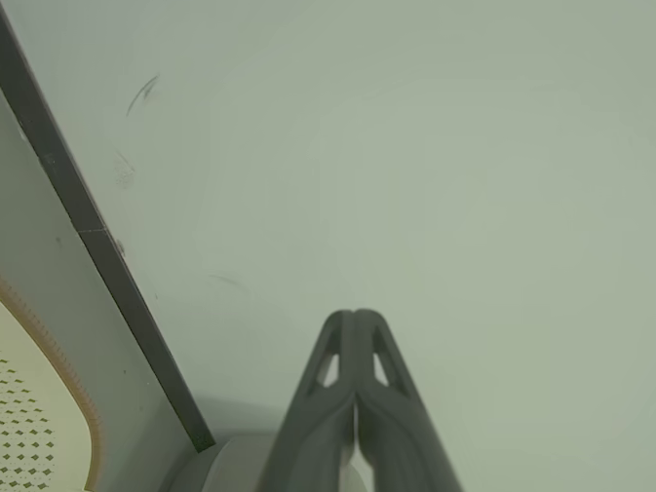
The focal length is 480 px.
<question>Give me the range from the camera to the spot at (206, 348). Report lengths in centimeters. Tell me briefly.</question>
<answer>The camera is separated from the spot at (206, 348) by 75.5 cm.</answer>
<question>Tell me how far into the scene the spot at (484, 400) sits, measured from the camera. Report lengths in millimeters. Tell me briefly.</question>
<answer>Seen from the camera, the spot at (484, 400) lies at a depth of 666 mm.</answer>
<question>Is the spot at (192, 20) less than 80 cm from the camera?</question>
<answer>yes</answer>
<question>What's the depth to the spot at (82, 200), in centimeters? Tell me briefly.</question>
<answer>The depth of the spot at (82, 200) is 61.9 cm.</answer>
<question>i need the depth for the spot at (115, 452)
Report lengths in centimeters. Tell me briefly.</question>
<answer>Seen from the camera, the spot at (115, 452) lies at a depth of 67.5 cm.</answer>
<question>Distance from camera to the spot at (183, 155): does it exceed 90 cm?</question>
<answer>no</answer>
